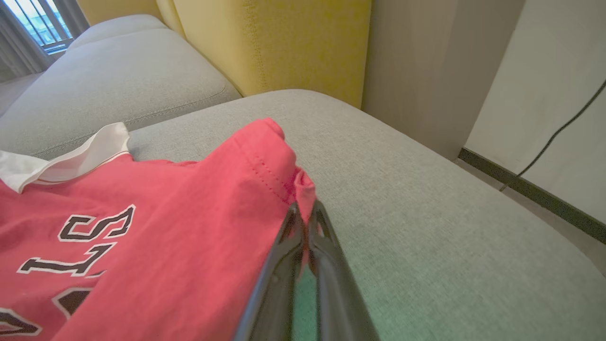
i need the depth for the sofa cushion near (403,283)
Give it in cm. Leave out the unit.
14.8
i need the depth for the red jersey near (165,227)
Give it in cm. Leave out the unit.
10.6
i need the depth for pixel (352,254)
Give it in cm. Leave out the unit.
16.2
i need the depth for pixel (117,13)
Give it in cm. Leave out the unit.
185.3
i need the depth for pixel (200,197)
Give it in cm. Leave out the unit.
11.0
